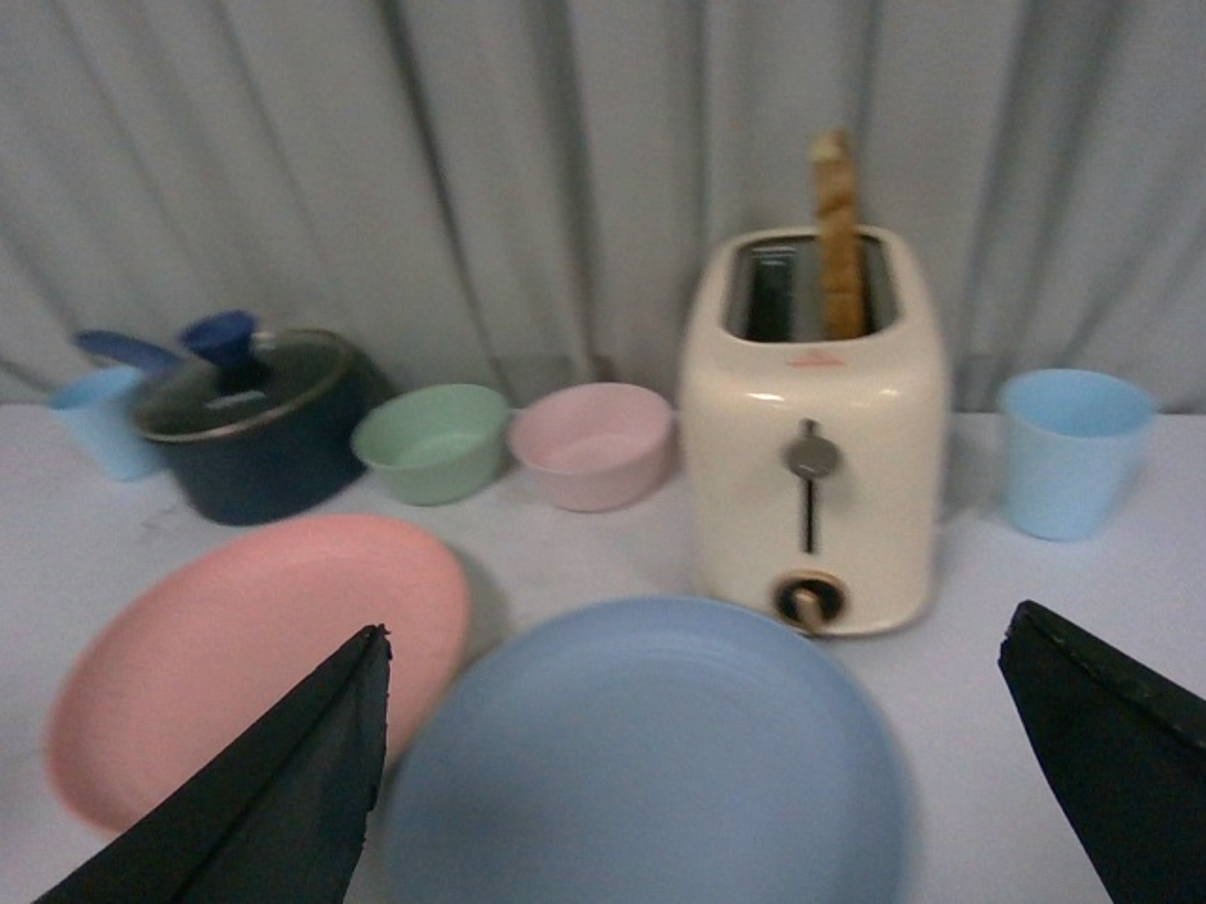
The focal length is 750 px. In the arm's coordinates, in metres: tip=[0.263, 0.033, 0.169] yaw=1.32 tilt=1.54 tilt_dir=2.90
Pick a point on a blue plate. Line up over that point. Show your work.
Blue plate: pixel (652, 752)
Where the gripper would land: below the picture
Error right in the picture ≈ -0.020 m
Error up in the picture ≈ 0.163 m
Picture right, in the arm's axes = (cos(yaw), sin(yaw)) = (cos(1.32), sin(1.32)) = (0.248, 0.969)
Picture up, in the arm's axes = (-sin(yaw), cos(yaw)) = (-0.969, 0.248)
Move = error right × picture right + error up × picture up = -0.020 × (0.248, 0.969) + 0.163 × (-0.969, 0.248) = (-0.163, 0.021) m
Target = tip + move = (0.263, 0.033) + (-0.163, 0.021) = (0.100, 0.054) m
Length of the move = √((-0.163)² + 0.021²) = 0.164 m
Already lined up (within 0.02 m)? 0.164 ≥ 0.02, so no
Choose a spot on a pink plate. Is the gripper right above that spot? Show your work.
Pink plate: pixel (262, 629)
Where the gripper would land: below the picture
Error right in the picture ≈ -0.263 m
Error up in the picture ≈ 0.271 m
Picture right, in the arm's axes = (cos(yaw), sin(yaw)) = (cos(1.32), sin(1.32)) = (0.248, 0.969)
Picture up, in the arm's axes = (-sin(yaw), cos(yaw)) = (-0.969, 0.248)
Move = error right × picture right + error up × picture up = -0.263 × (0.248, 0.969) + 0.271 × (-0.969, 0.248) = (-0.328, -0.188) m
Target = tip + move = (0.263, 0.033) + (-0.328, -0.188) = (-0.065, -0.155) m
Length of the move = √((-0.328)² + (-0.188)²) = 0.378 m
Lined up (within 0.02 m)? 0.378 ≥ 0.02, so no
